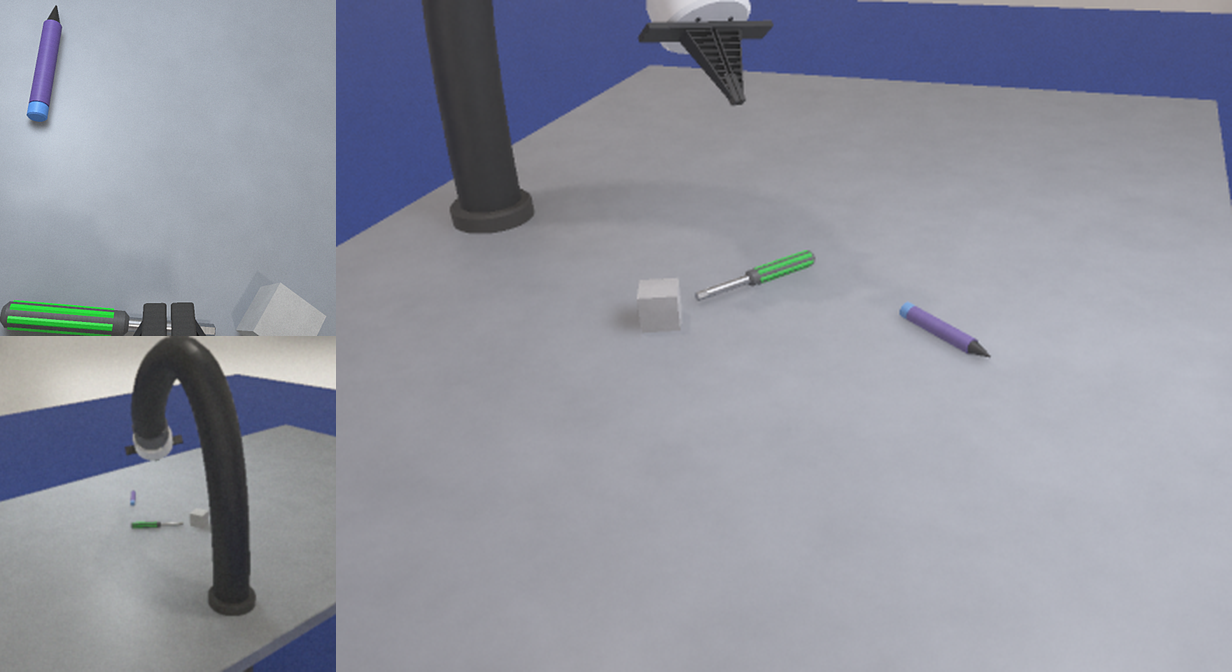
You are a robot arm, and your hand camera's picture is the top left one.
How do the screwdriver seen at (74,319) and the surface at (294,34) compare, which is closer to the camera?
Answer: the screwdriver seen at (74,319)
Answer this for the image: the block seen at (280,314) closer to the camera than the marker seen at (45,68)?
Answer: yes
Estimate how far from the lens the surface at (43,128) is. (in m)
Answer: 0.306 m
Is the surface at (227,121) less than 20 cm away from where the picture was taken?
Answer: no
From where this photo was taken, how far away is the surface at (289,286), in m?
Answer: 0.293 m
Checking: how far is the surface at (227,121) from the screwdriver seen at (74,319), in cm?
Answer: 18.4 cm
